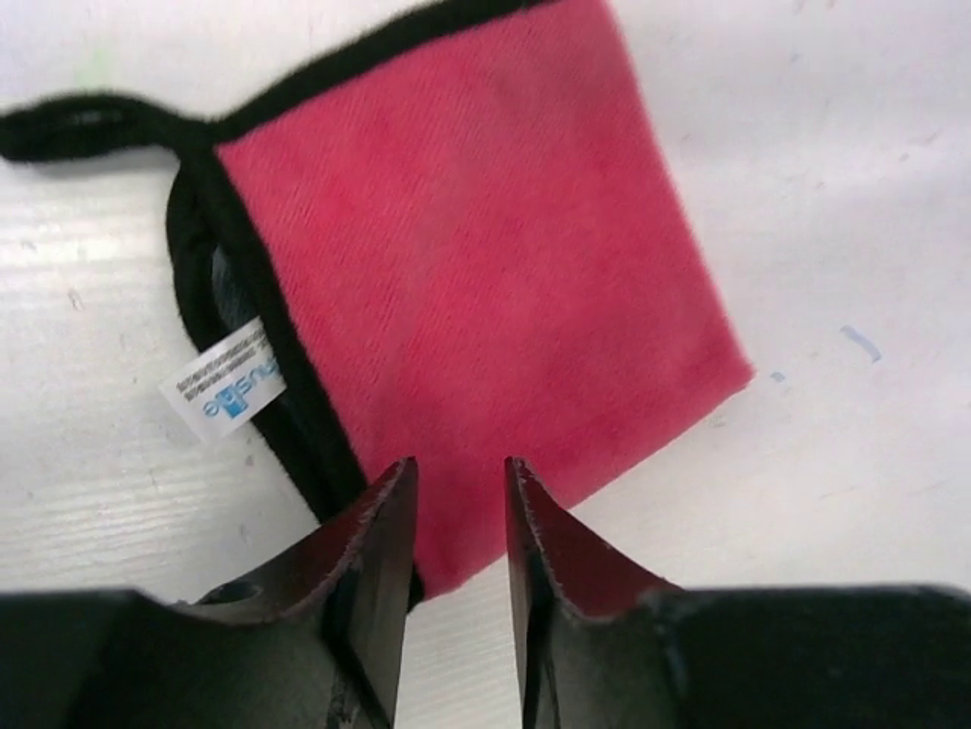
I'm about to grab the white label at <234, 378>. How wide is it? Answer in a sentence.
From the image, the width of the white label at <234, 378> is estimated at 2.7 cm.

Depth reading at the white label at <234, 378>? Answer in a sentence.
The camera sees the white label at <234, 378> at a depth of 15.3 cm.

